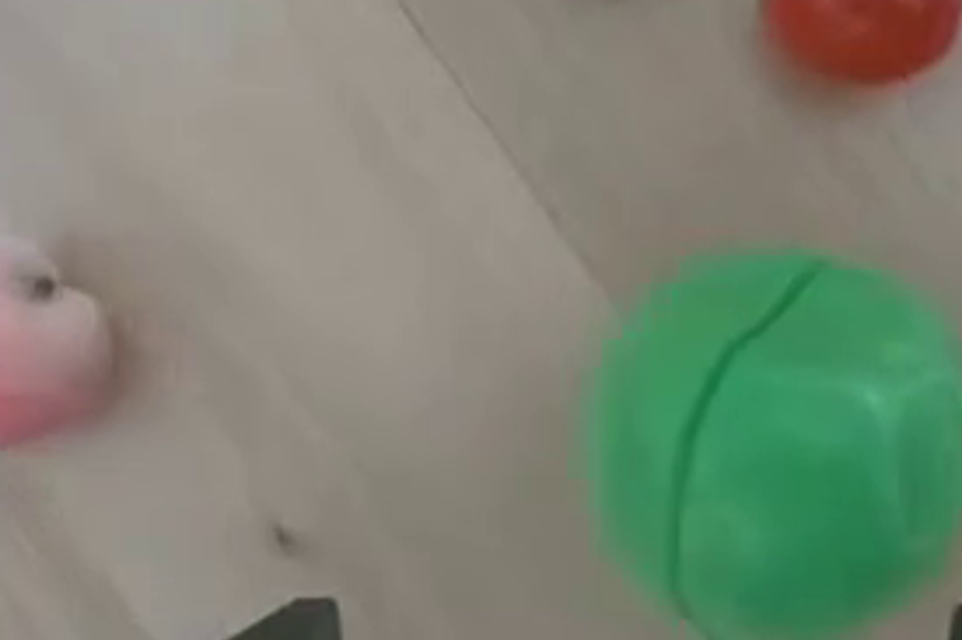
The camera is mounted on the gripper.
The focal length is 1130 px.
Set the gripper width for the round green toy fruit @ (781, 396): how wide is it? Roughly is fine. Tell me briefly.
Something like 5 centimeters.
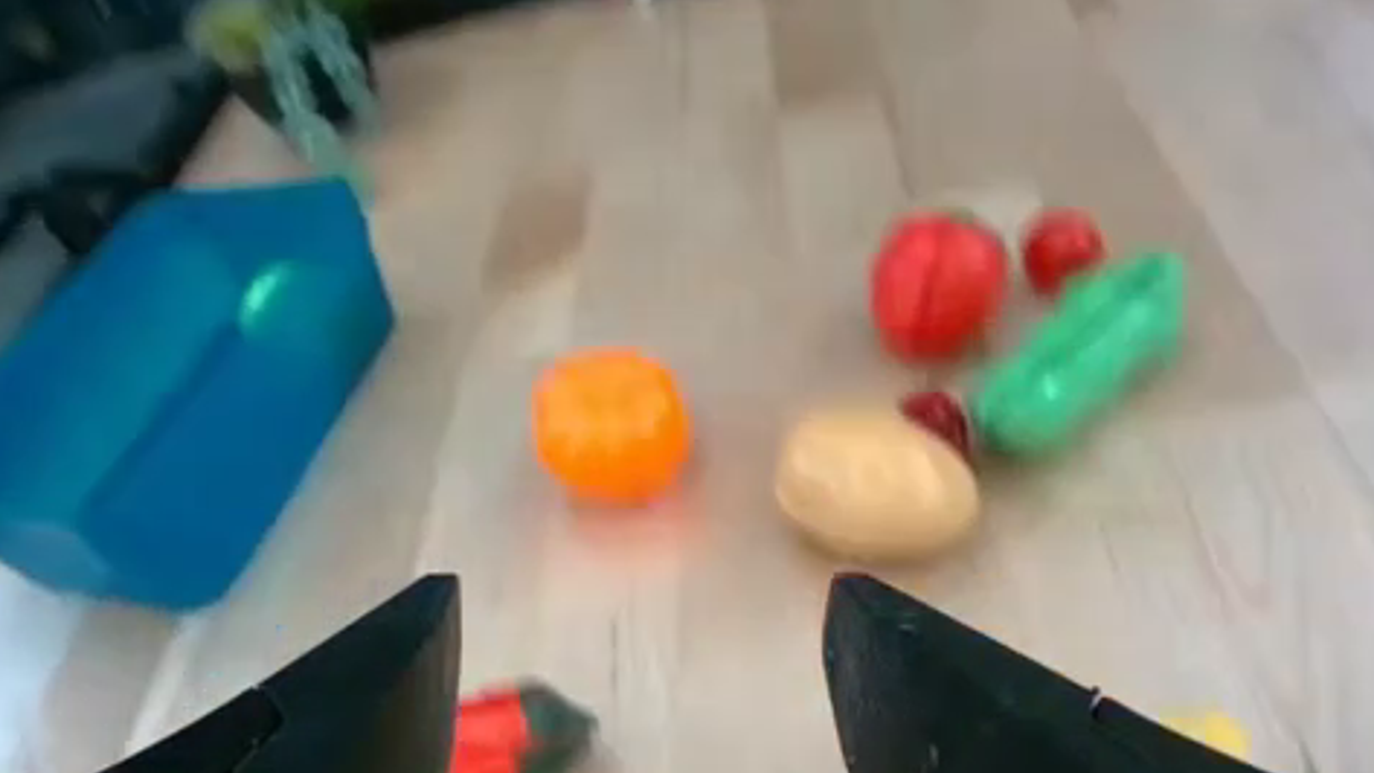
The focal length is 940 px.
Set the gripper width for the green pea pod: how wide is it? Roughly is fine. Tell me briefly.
Something like 3 centimeters.
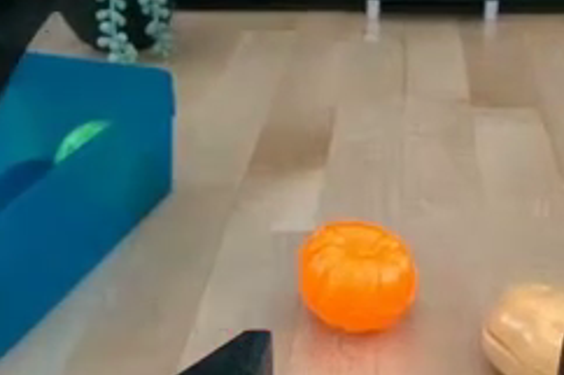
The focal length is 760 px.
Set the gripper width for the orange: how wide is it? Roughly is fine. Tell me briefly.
Something like 5 centimeters.
